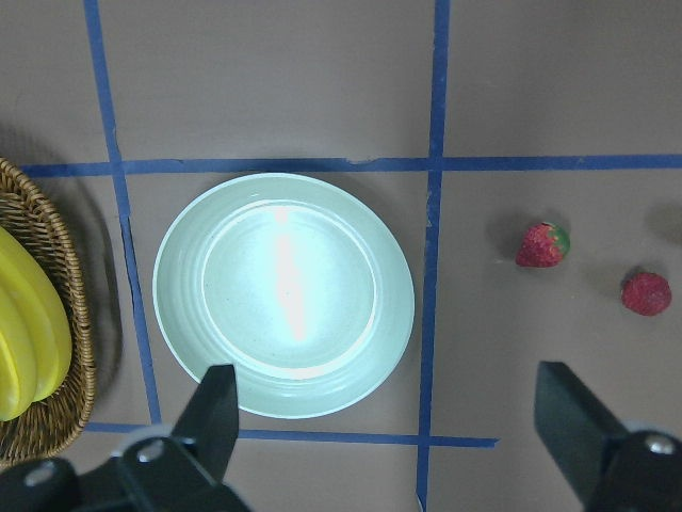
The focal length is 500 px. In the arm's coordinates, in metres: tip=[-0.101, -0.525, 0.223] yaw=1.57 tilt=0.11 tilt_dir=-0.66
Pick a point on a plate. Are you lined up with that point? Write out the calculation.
Plate: pixel (283, 293)
Spot straight below the gripper: (390, 230)
Error right in the image ~ -0.082 m
Error up in the image ~ -0.055 m
Image right, in the arm's axes = (cos(yaw), sin(yaw)) = (cos(1.57), sin(1.57)) = (0.001, 1.000)
Image up, in the arm's axes = (-sin(yaw), cos(yaw)) = (-1.000, 0.001)
Move = error right * image right + error up * image up = -0.082 * (0.001, 1.000) + (-0.055) * (-1.000, 0.001) = (0.055, -0.082) m
New position = tip + move = (-0.101, -0.525) + (0.055, -0.082) = (-0.046, -0.607) m
Length of the move = sqrt(0.055**2 + (-0.082)**2) = 0.099 m
Lined up (within 0.02 m)? 0.099 >= 0.02, so no
